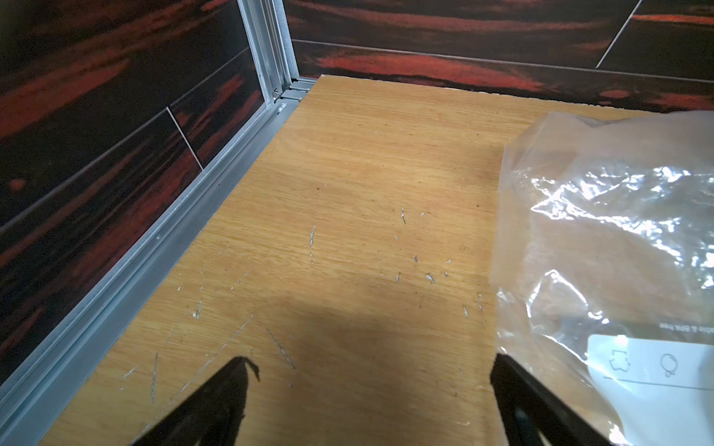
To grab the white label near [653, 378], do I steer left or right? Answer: It's right for the white label near [653, 378].
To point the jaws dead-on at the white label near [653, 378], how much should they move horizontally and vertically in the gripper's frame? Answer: Shift 6in right and 2in down.
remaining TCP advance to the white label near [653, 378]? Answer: Approx. 1in.
